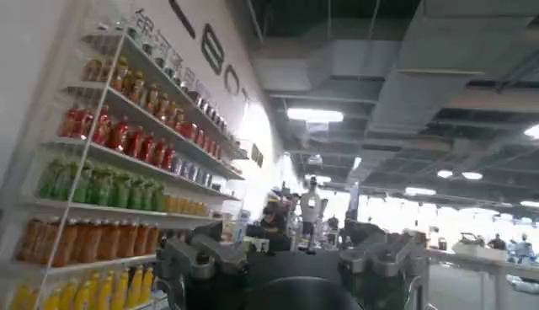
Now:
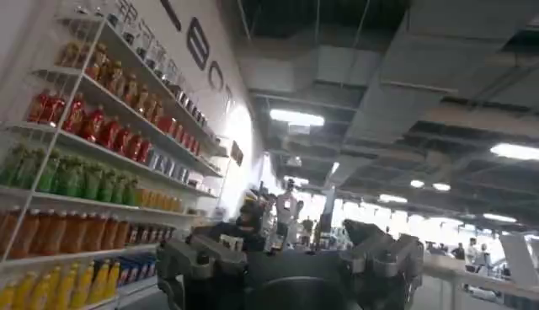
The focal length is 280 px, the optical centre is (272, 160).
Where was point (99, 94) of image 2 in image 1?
[124, 106]
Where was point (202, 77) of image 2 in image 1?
[218, 81]
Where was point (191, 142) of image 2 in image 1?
[212, 147]
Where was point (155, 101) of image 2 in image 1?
[175, 108]
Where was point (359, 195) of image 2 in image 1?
[383, 190]
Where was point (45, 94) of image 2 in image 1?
[75, 109]
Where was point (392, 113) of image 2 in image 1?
[413, 102]
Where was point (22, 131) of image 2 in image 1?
[56, 146]
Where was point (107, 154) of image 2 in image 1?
[134, 163]
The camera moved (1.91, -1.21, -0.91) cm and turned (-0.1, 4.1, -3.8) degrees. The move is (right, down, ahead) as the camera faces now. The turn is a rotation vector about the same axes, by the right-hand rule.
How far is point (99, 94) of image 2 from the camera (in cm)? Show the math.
Same point in image 1: (124, 106)
Lens distortion: small
Without the rotation = (124, 106) rotated by (0.1, -4.1, 3.8) degrees = (101, 92)
Shift in x = 101 − 99 = 2 px, too small to triangulate
Estimated depth ≈ 157.8 cm
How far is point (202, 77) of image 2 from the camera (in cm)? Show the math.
Same point in image 1: (218, 81)
Lens distortion: small
Without the rotation = (218, 81) rotated by (0.1, -4.1, 3.8) degrees = (202, 75)
Shift in y = 75 − 77 = -2 px, too small to triangulate
Estimated depth ≈ 367.5 cm
